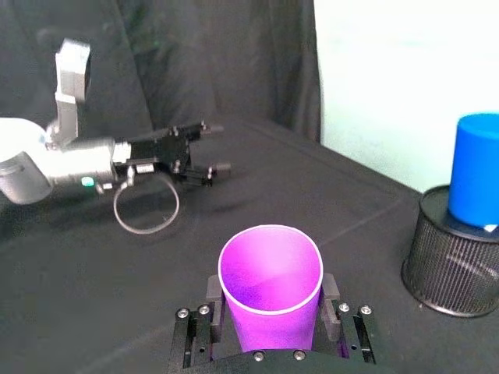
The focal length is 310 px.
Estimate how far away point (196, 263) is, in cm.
38.5
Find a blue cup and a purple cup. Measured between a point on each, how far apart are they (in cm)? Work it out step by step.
Blue cup: at (473, 191), depth ≈ 24.1 cm
Purple cup: at (270, 270), depth ≈ 17.8 cm
Difference across the image ≈ 17.2 cm
Depth difference = 24.1 − 17.8 = 6.3 cm
Distance = √(difference across the image² + depth difference²) = √(17.2² + 6.3²) = 18.3 cm
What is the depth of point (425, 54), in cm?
65.0
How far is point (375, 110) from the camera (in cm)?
82.3
